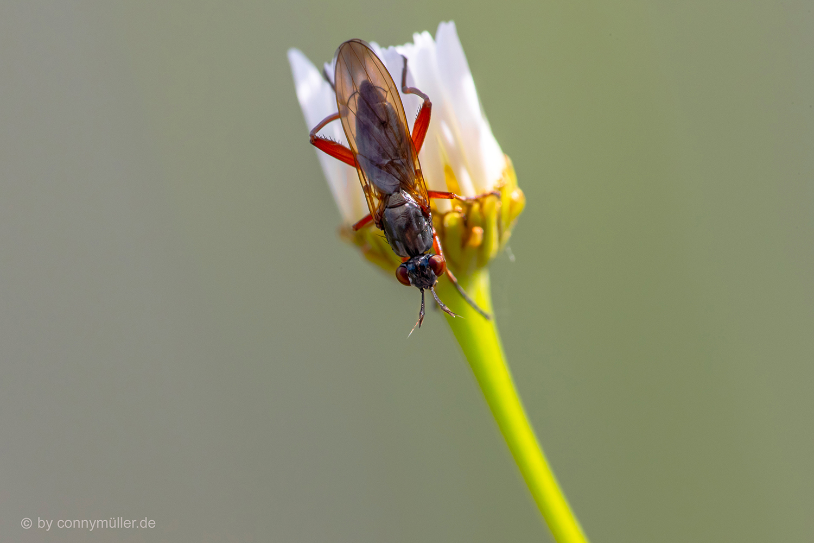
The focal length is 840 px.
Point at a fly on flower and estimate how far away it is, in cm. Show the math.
Pixel: (388, 166)
Edge pixels: (347, 42), (452, 315)
Apparent size = √((452 − 347)² + (315 − 42)²) = 292 px
Physical size ≈ 1.0 cm
Depth = focal length × physical size ÷ apparent size = 840 × 1.0 ÷ 292 = 2.9 cm
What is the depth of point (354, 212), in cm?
2.8
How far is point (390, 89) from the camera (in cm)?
2.9
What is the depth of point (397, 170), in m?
0.029
